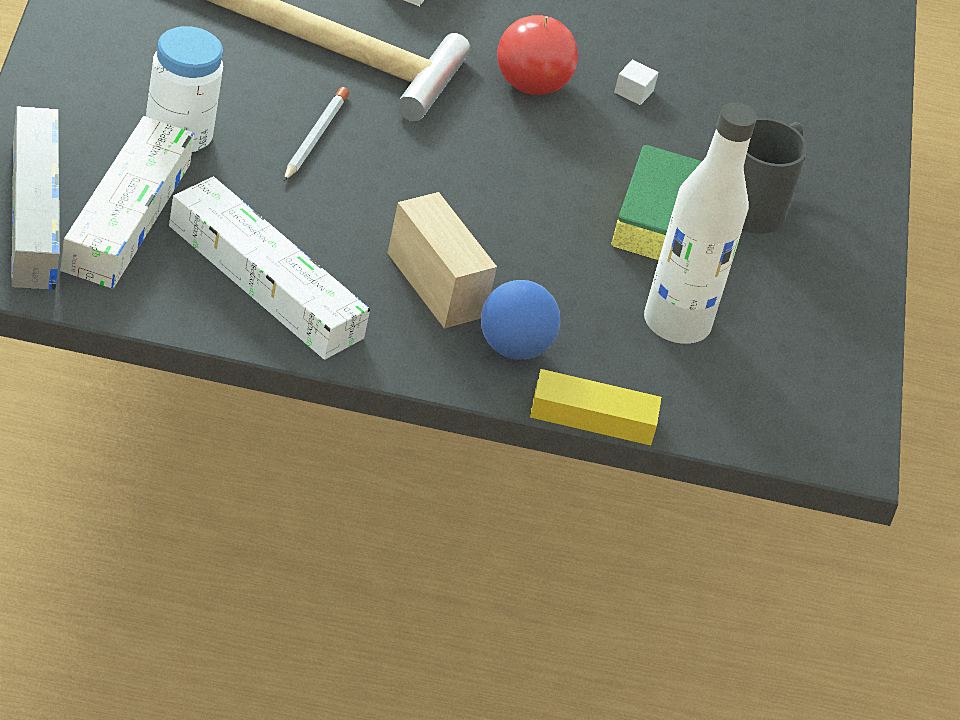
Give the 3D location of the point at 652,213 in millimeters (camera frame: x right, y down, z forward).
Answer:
(151, -128, 2773)

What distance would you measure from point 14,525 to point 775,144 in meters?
0.935

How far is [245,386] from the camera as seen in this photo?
103.13 inches

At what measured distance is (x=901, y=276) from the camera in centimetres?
282.8

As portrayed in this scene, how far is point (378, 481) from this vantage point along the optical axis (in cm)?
340.9

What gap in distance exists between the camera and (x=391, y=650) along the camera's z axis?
323.8 centimetres

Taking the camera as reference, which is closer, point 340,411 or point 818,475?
point 818,475

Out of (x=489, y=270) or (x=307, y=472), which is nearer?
(x=489, y=270)

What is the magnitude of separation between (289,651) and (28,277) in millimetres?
725

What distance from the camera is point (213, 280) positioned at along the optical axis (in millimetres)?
2667

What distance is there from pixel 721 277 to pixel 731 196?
88 mm

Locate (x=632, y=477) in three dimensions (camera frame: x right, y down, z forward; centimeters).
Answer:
(16.8, 12.9, 348.1)

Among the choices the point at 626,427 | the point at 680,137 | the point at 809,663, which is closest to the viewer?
the point at 626,427

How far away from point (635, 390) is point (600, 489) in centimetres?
80.7

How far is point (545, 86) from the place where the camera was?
9.489ft

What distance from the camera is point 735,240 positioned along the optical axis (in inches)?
104.18

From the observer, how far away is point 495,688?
3226 millimetres
